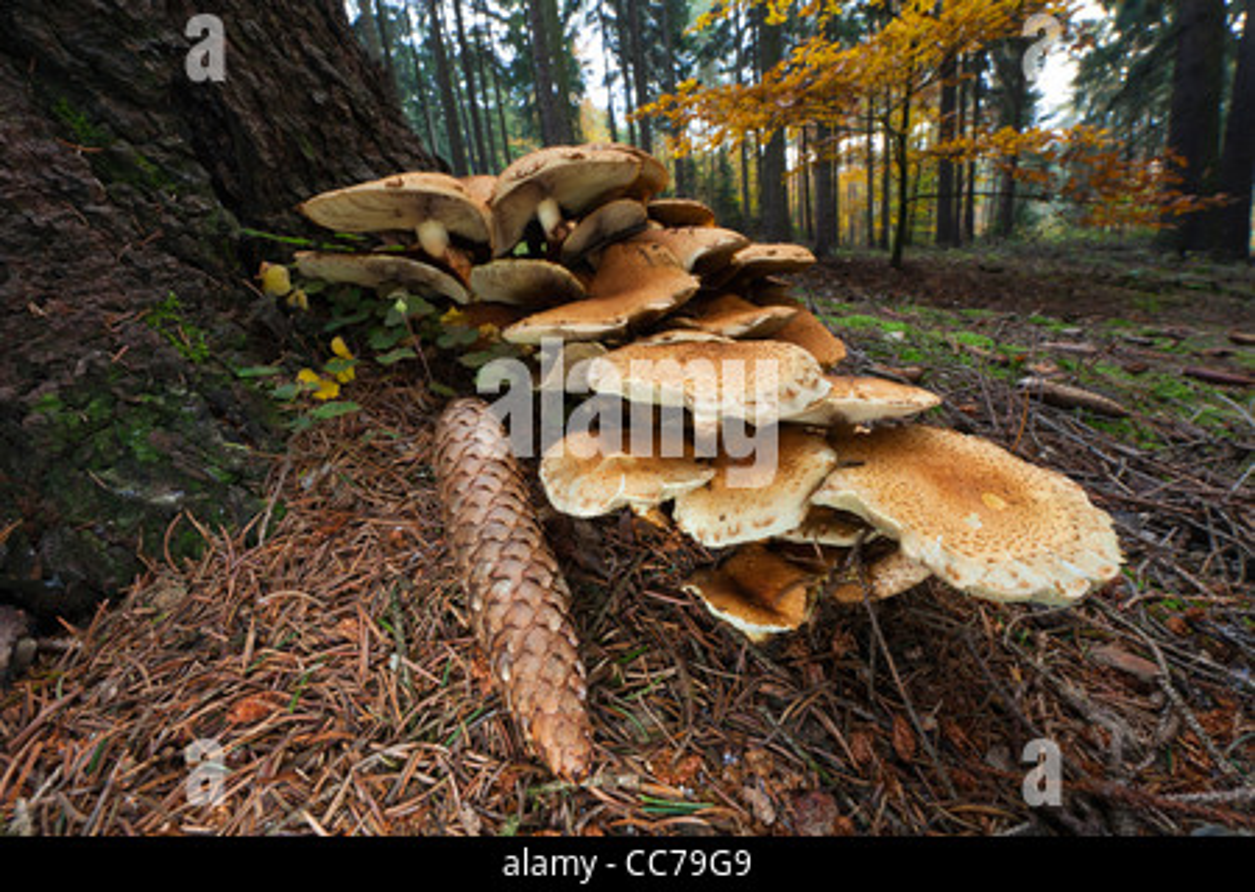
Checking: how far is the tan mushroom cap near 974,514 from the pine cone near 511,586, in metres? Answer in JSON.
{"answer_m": 0.142}
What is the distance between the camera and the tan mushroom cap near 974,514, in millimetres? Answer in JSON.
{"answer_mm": 188}
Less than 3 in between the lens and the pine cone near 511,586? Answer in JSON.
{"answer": false}
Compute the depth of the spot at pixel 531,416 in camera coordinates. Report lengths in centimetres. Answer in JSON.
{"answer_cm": 28.2}
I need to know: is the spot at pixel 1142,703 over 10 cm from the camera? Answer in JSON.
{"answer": true}
